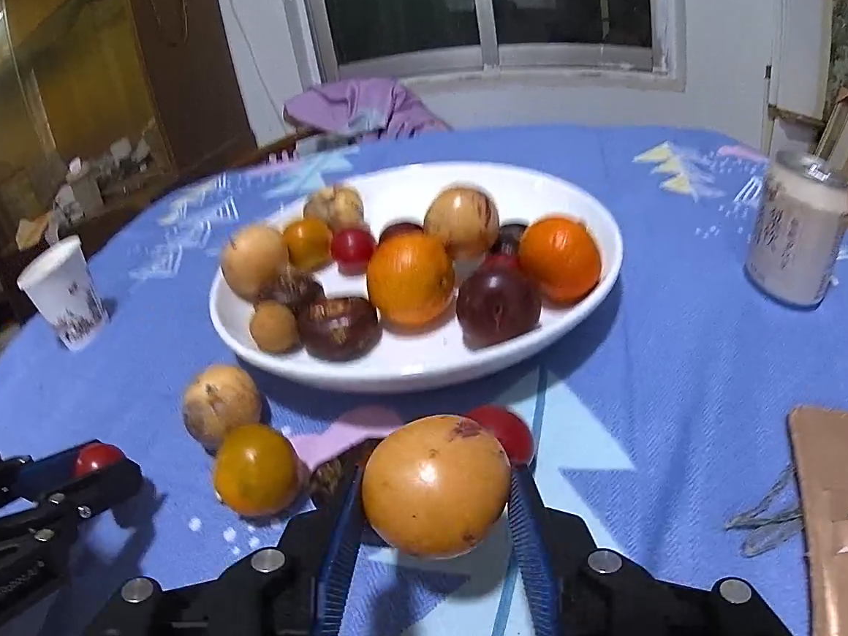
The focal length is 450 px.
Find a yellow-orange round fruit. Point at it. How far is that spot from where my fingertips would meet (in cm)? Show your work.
Where the fingertips would meet: pixel (442, 487), depth ≈ 12.9 cm
Yellow-orange round fruit: pixel (409, 271), depth ≈ 21.7 cm
Ahead = object depth − fingertip depth = 21.7 − 12.9 = 8.8 cm
Right of the fingertips ≈ -1.6 cm
Down from the fingertips ≈ -8.1 cm
Straight-line distance = √(ahead² + right² + down²) = √(8.8² + (-1.6)² + (-8.1)²) = 12.1 cm
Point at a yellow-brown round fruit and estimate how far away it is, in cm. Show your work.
Position in the image: (437, 476)
Edge pixels: (363, 478), (507, 493)
Size in pixels = √((507 − 363)² + (493 − 478)²) = 145 px
Real size ≈ 3.8 cm
Distance from the camera = focal length × real size ÷ size in pixels = 450 × 3.8 ÷ 145 = 11.8 cm
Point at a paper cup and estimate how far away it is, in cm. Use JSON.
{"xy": [55, 281], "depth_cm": 26.8}
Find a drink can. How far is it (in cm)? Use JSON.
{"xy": [803, 215], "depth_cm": 18.8}
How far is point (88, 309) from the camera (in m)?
0.31
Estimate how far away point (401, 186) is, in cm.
35.8
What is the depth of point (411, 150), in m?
0.49
